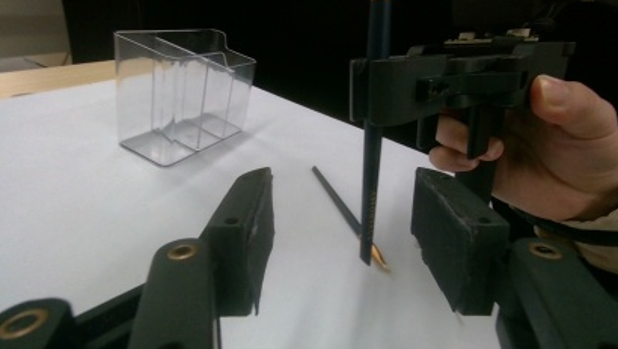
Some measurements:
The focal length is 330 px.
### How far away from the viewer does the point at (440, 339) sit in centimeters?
21.9

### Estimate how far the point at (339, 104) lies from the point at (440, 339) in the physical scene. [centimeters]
72.6

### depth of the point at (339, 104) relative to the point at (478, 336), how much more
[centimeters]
65.0

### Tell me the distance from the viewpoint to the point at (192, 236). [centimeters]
23.6

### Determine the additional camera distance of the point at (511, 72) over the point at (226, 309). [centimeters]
6.1

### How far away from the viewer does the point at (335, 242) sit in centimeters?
27.1

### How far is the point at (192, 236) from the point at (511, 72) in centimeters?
21.6

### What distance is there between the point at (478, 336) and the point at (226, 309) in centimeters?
22.5

